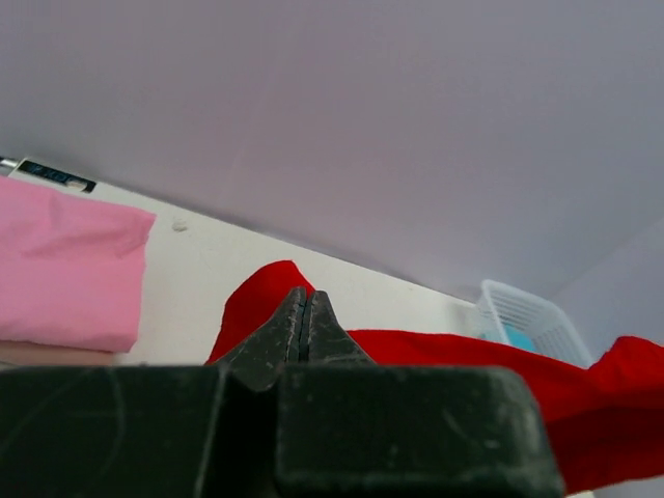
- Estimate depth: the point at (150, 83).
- 60.2 cm
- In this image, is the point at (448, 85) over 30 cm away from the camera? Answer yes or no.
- yes
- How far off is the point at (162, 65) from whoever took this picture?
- 58.5 cm
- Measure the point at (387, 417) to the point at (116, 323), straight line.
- 52.5 cm
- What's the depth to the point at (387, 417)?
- 3.2 cm
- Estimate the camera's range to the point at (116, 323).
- 48.6 cm
